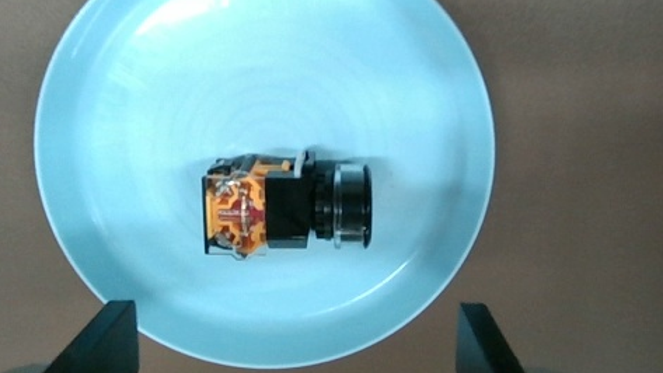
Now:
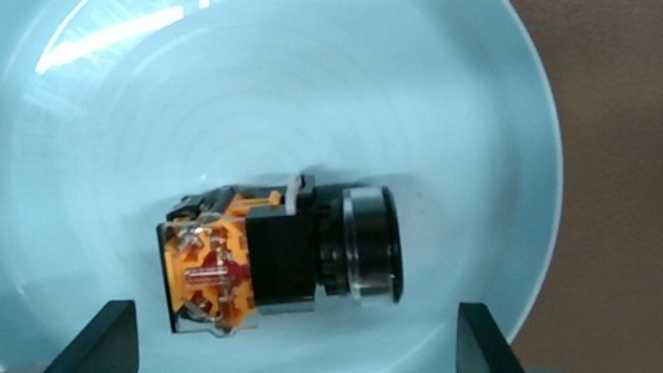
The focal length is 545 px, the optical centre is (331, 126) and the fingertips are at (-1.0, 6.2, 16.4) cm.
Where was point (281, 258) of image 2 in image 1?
[287, 208]
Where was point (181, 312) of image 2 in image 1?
[212, 239]
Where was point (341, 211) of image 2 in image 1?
[332, 179]
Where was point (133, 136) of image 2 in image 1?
[185, 111]
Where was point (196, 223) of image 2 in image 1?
[229, 178]
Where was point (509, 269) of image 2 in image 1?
[452, 233]
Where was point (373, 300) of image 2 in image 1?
[349, 244]
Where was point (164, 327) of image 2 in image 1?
[199, 249]
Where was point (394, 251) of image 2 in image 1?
[367, 210]
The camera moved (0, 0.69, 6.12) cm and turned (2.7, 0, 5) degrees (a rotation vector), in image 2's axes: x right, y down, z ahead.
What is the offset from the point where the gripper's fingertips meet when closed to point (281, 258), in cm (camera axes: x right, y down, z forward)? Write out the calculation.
Same point in image 1: (287, 208)
Lens distortion: small
With the camera's turn undone = (287, 208) rotated by (-2.7, 0, -5) degrees = (295, 238)
Parallax in y = 238 - 258 = -20 px
Pixels from centre = 238 - 126 = 112 px
Depth = (focal length * move down - pixels from centre * move ahead) / parallax = (545 * 0.69 - 112 * 6.12) / (-20) = (376.05 - 685.44) / (-20) = -309.39 / (-20) = 15.5 cm
Right of the camera = (x - centre x) * depth / focal length = (281 - 331) * 15.5 / 545 = -1.4 cm
Down from the camera = (y - centre y) * depth / focal length = (258 - 126) * 15.5 / 545 = 3.8 cm
From the fingertips = (right, down, depth) - fingertips = (-1.4, 3.8, 15.5) - (-1.0, 6.2, 16.4) = (-0.4, -2.4, -0.9) cm
Between the fingers? no
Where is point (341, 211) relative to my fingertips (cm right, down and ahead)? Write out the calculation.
Same point in image 1: (332, 179)
Lens distortion: small
With the camera's turn undone = (332, 179) rotated by (-2.7, 0, -5) degrees = (338, 205)
Parallax in y = 205 - 211 = -6 px, too small to triangulate
Depth by eye ~ 15.5 cm
Right of the camera = (x - centre x) * depth / focal length = (341 - 331) * 15.5 / 545 = 0.3 cm
Down from the camera = (y - centre y) * depth / focal length = (211 - 126) * 15.5 / 545 = 2.4 cm
From the fingertips = (right, down, depth) - fingertips = (0.3, 2.4, 15.5) - (-1.0, 6.2, 16.4) = (1.3, -3.8, -0.9) cm
Between the fingers? no
